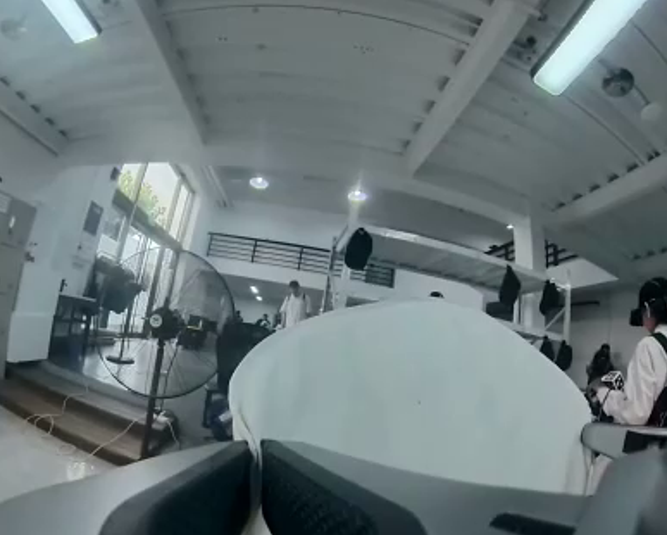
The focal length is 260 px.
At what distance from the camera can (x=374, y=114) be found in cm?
218.4

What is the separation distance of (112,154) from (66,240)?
1.42 m

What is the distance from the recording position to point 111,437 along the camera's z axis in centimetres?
118.3

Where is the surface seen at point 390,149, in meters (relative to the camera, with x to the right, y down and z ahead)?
(0.587, -1.149, 2.590)

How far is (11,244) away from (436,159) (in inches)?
166.58

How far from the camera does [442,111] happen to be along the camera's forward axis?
1.93 m

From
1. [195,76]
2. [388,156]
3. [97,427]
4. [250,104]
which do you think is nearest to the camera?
[97,427]

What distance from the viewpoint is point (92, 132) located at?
6.675 feet

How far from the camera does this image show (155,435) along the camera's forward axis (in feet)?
4.73

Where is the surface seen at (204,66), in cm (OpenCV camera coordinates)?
(-86.8, -161.8, 164.3)

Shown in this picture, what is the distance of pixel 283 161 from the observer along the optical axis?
2.44m

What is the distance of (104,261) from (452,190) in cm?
476.8

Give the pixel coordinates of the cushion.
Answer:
[430, 392]

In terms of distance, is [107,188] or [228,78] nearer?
[228,78]

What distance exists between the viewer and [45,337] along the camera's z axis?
167.3 centimetres

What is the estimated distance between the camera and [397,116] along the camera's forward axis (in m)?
2.18

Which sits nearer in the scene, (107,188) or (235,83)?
(235,83)

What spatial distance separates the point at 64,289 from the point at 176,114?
277.3 cm
